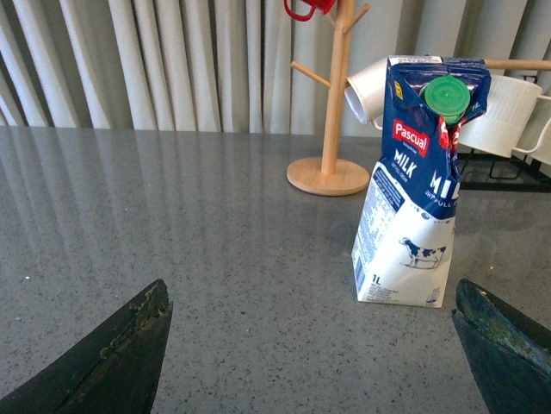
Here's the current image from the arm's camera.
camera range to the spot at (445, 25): 62.3 cm
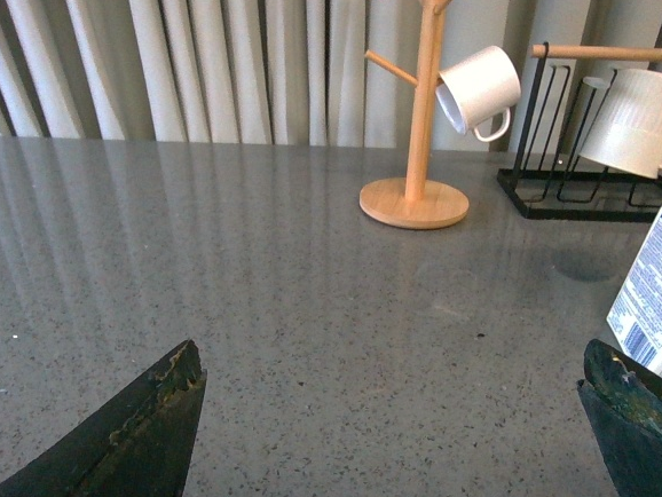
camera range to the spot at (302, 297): 37.8 cm
